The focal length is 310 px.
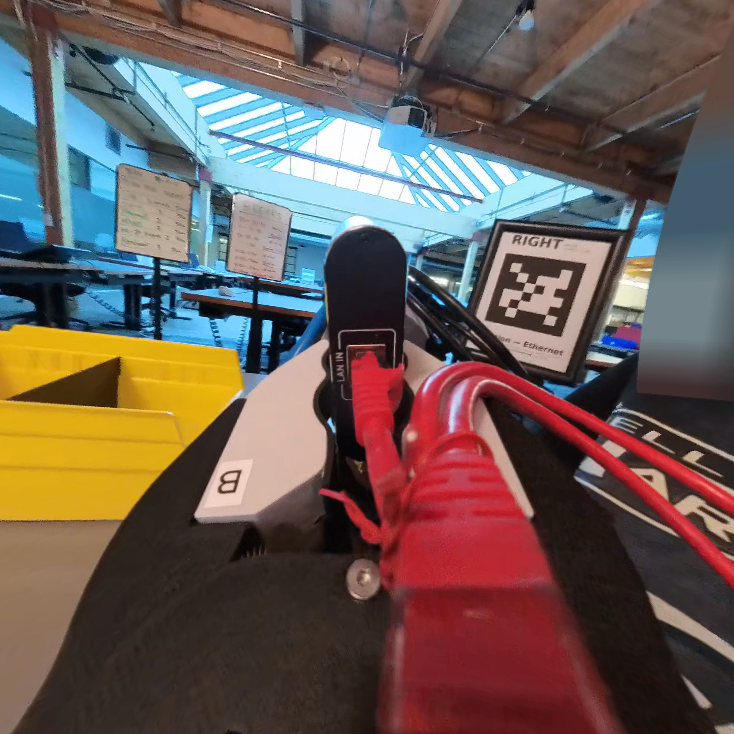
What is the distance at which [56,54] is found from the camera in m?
3.13

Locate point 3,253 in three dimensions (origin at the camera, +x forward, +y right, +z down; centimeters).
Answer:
(189.6, -224.0, -69.8)

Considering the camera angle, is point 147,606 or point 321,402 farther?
point 321,402

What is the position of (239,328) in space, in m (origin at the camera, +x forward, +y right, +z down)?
(4.572, -1.893, -0.565)

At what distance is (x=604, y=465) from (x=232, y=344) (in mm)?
4019

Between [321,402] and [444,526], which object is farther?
[321,402]

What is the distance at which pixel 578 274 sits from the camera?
59.4cm

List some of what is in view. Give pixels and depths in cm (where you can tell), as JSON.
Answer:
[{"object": "yellow bin", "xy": [79, 437], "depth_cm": 21.2}, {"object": "black switch", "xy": [365, 285], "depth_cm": 8.9}, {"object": "square code", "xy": [544, 294], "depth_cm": 61.8}, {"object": "red ethernet plug", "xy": [371, 381], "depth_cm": 8.9}, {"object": "dark printed mat", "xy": [675, 496]}]

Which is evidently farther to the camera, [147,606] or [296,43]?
[296,43]

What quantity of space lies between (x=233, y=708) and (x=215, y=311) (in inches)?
77.00

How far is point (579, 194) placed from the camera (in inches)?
186.70

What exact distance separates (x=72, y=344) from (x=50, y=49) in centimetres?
497.2

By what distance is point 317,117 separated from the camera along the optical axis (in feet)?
12.78

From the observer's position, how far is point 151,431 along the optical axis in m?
0.22

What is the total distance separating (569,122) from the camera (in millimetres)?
3704

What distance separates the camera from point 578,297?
23.35 inches

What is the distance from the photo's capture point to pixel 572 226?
601mm

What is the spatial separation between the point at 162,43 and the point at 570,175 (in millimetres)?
4905
